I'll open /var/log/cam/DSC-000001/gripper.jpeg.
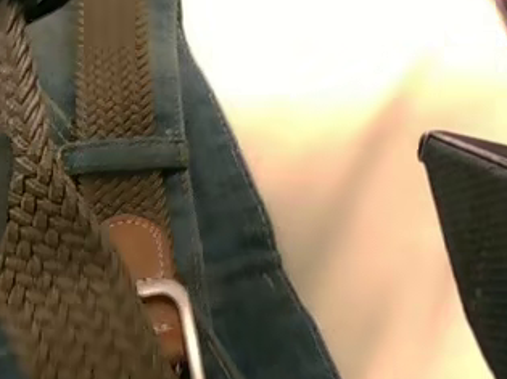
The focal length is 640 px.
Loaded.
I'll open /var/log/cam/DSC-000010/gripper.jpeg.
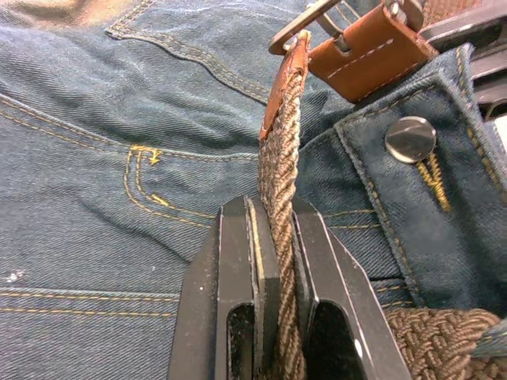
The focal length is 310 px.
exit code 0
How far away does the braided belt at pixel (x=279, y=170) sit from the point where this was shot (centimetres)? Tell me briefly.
Approximately 7.4 centimeters.
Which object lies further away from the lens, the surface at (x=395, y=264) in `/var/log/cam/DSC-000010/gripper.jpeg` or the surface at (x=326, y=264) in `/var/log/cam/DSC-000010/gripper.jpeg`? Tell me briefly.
The surface at (x=395, y=264) in `/var/log/cam/DSC-000010/gripper.jpeg` is the more distant one.
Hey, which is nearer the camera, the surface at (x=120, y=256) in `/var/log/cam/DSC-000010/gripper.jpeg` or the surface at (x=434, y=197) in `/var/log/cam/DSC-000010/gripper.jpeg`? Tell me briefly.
The surface at (x=434, y=197) in `/var/log/cam/DSC-000010/gripper.jpeg`, it seems.
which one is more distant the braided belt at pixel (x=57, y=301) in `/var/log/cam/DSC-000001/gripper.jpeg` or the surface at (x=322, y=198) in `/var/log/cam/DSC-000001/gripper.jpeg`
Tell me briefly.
The surface at (x=322, y=198) in `/var/log/cam/DSC-000001/gripper.jpeg` is more distant.
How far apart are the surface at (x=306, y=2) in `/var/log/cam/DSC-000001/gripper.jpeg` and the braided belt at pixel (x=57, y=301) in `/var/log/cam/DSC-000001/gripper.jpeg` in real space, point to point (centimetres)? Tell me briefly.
Around 27.2 centimeters.
